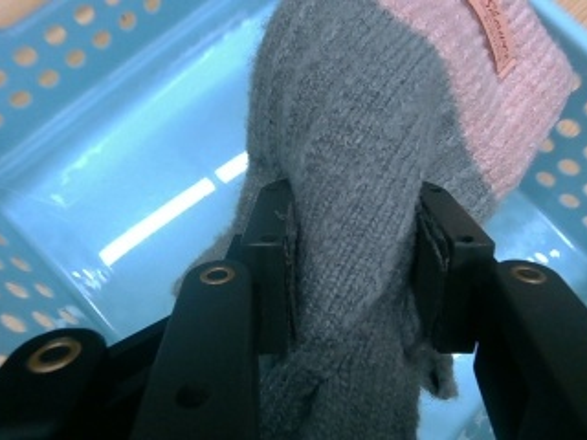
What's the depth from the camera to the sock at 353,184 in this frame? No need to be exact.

9 cm

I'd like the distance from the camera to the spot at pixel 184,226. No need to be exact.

20 cm

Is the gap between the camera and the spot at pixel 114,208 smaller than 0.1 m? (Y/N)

N

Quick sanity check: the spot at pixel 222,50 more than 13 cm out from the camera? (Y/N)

Y

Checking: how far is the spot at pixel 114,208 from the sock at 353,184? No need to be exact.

15 cm

